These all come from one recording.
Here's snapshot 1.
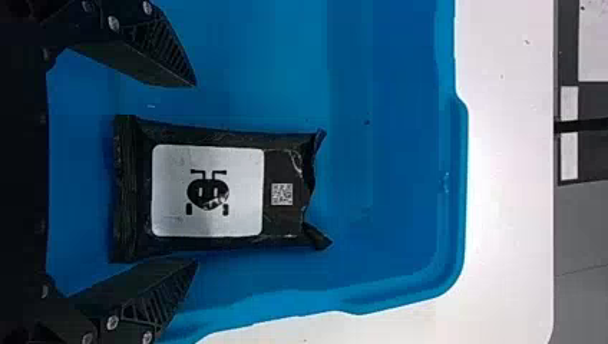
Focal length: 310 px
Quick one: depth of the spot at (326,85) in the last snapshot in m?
0.240
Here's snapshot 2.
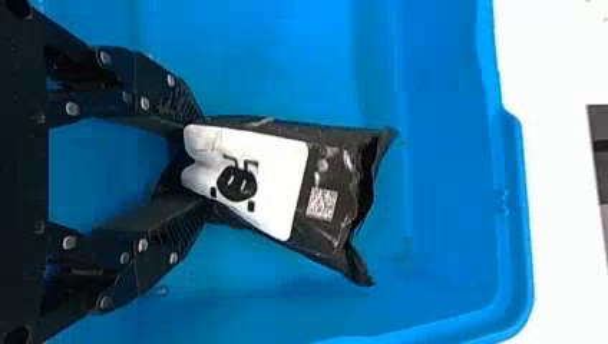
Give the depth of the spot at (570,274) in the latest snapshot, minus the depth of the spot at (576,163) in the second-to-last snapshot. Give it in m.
-1.154
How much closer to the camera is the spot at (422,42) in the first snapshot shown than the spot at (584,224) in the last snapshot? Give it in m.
0.054
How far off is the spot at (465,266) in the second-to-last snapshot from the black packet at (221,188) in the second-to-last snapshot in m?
0.237
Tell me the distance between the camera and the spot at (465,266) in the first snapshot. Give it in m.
0.290
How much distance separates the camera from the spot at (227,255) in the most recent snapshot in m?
0.177
